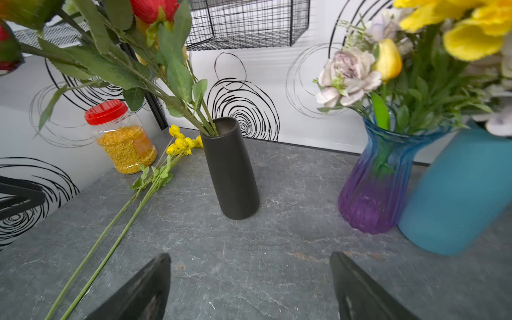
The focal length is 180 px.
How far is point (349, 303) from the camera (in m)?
0.080
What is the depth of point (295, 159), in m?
0.554
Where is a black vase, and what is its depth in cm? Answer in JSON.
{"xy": [230, 172], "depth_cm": 33.7}
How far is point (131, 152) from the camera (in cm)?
56.7
